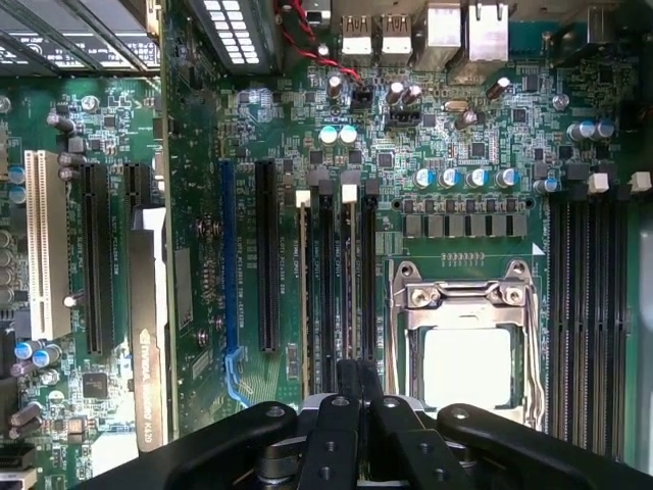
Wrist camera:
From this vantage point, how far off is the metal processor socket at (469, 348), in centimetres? 19.3 cm.
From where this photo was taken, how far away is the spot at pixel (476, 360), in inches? 7.6 in.
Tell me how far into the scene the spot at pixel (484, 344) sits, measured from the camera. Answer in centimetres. 19.3 cm.
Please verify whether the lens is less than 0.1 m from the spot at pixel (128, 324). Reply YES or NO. NO.
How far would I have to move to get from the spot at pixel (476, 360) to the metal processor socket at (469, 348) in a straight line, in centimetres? 0.7 cm.
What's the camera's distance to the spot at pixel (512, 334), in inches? 7.7 in.
